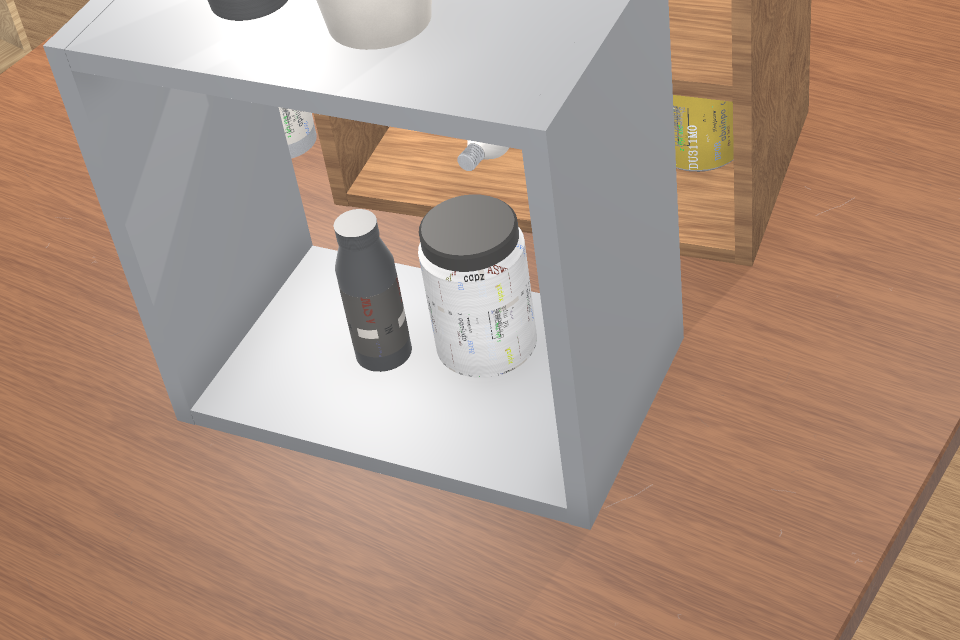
Question: Compute the depth of the jar at x=477, y=285 in camera coordinates.
Answer: 1099 millimetres

Question: The bottle at x=370, y=293 is how far from the camera?
Answer: 1133 millimetres

Question: What distance is there between the bottle at x=370, y=293 and the surface at x=427, y=357?
Answer: 83 millimetres

Question: In the actual world, the jar at x=477, y=285 is how far from the surface at x=889, y=565?
Answer: 327 millimetres

